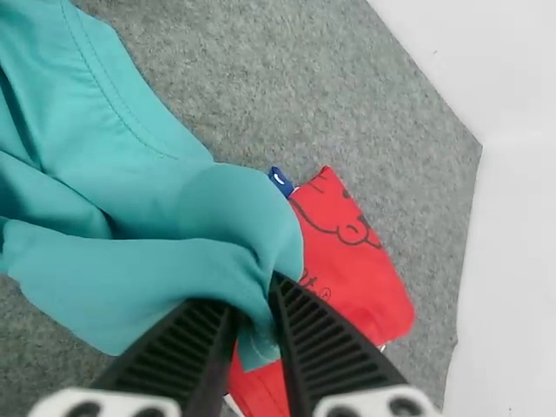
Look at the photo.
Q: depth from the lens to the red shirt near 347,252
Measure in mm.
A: The red shirt near 347,252 sits about 303 millimeters away.
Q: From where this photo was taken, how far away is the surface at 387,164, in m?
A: About 0.45 meters.
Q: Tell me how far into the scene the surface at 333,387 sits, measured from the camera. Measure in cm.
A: Depth: 8 centimeters.
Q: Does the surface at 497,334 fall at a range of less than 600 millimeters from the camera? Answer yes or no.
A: yes
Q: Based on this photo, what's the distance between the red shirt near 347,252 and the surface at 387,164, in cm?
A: About 18 centimeters apart.
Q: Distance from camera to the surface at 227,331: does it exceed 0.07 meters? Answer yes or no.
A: yes
